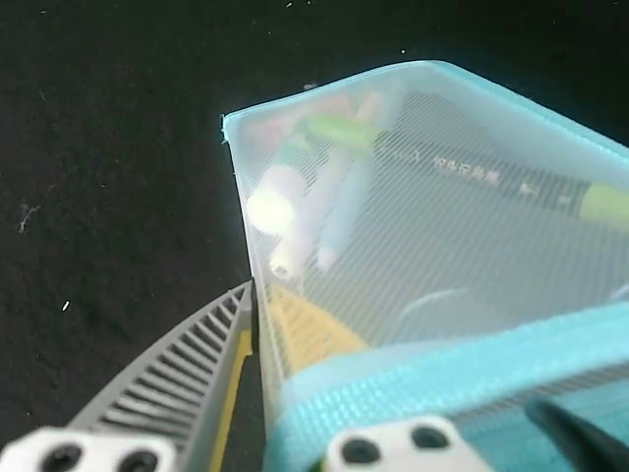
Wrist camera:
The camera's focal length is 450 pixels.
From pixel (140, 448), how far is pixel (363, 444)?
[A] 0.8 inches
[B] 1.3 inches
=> [B]
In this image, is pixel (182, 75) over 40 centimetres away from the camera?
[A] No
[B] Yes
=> [A]
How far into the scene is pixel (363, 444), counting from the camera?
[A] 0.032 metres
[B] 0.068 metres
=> [B]
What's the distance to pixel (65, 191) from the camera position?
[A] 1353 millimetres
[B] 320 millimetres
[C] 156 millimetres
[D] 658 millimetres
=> [B]
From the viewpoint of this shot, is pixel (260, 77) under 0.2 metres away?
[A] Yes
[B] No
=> [B]
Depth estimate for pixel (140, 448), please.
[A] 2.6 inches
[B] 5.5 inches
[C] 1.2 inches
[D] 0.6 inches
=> [A]
